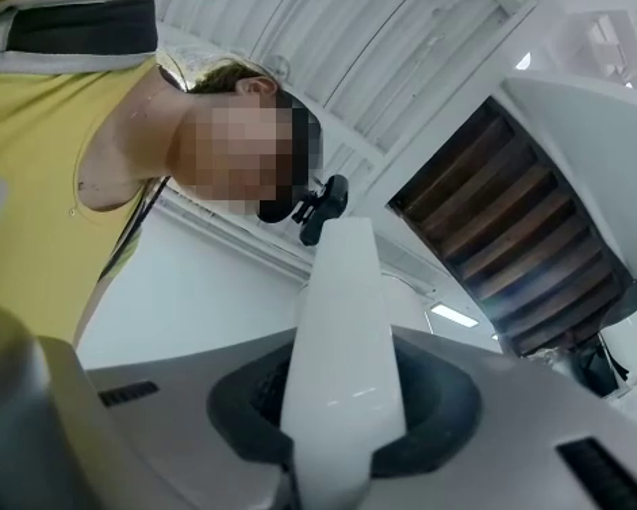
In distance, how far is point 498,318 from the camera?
1.549 metres

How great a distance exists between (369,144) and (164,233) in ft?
7.344

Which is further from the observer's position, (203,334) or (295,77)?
(203,334)

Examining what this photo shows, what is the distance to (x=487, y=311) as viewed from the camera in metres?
1.669

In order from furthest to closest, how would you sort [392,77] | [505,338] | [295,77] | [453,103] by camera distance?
[505,338]
[295,77]
[392,77]
[453,103]

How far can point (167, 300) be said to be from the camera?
1721 mm

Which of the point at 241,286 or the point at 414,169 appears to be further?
the point at 241,286

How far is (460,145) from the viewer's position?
1295mm

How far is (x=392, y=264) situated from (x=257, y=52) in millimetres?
2649

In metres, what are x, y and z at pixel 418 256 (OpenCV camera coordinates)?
(1.118, 0.034, 2.128)

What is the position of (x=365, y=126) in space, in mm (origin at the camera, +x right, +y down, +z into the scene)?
(378, -1080, 1481)

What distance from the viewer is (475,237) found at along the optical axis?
146.7 cm

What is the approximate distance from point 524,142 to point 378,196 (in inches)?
51.70

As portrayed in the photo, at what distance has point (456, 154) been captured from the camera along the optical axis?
1319 millimetres

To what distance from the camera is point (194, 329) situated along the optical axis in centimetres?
173.7

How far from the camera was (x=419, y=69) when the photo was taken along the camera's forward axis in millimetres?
1055

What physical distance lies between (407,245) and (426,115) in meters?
1.292

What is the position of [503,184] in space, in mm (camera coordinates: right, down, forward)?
(1521, -549, 1213)

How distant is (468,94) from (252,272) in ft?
8.597

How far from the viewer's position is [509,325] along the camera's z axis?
1558 mm

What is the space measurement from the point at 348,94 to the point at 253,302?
7.115ft

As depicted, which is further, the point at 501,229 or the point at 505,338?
the point at 505,338

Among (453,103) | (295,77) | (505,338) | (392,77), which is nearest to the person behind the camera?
(453,103)
